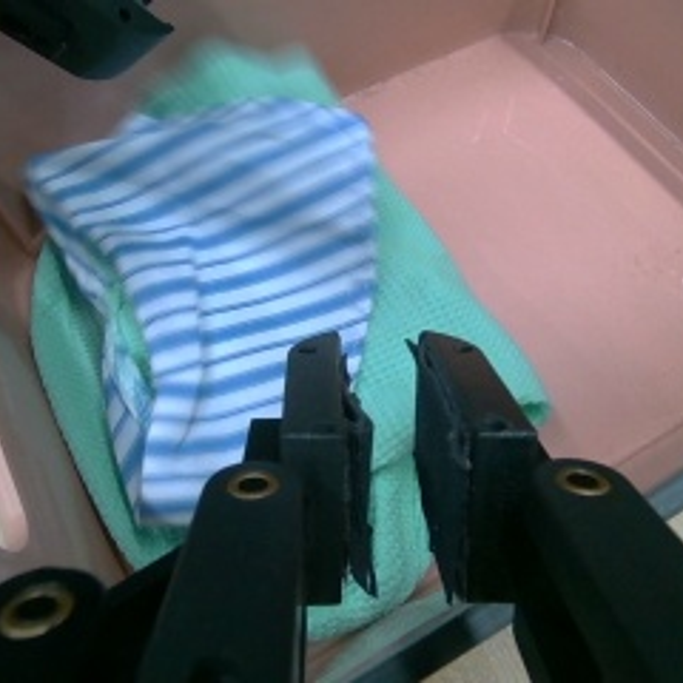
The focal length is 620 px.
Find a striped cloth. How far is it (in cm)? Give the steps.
Pixel: (209, 209)
Opposite edges: (106, 337), (374, 250)
Apparent span = √((374 - 106)² + (337 - 250)²) = 282 px
Physical span ≈ 8.3 cm
Distance from the camera = focal length · physical span / apparent span = 620 · 8.3 / 282 = 18.2 cm
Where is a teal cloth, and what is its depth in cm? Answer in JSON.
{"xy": [425, 300], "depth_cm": 18.5}
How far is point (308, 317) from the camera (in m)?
0.185
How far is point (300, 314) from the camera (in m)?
0.186
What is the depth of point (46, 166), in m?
0.193
